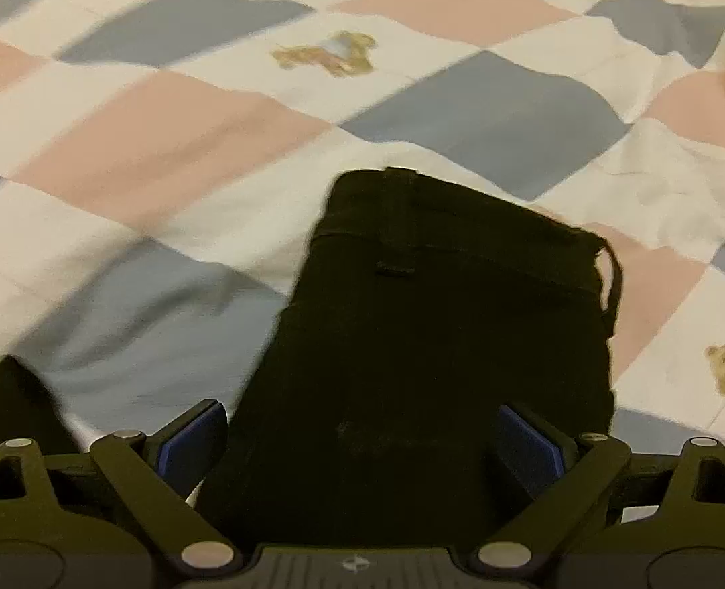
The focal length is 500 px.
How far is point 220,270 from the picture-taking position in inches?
10.23

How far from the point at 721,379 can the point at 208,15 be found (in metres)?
0.441

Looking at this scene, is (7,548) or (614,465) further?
(614,465)

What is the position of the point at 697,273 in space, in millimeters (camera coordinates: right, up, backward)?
(213, 14, -269)

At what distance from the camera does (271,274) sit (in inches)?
10.28

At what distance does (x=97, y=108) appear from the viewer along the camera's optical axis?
298 mm

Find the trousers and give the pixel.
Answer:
(441,309)

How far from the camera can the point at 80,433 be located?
22.1 cm

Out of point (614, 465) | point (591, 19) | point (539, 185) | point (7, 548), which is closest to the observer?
point (7, 548)

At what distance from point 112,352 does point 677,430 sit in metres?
0.305

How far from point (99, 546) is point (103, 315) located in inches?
8.64

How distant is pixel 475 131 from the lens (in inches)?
11.94

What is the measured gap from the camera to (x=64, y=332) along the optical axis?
0.241 metres

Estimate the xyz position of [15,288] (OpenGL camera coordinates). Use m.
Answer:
(-0.207, 0.004, -0.247)

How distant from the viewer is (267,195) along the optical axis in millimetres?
278

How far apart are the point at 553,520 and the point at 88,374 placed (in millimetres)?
241

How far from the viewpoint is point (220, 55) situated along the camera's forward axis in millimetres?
319

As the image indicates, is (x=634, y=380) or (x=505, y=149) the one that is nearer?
(x=634, y=380)
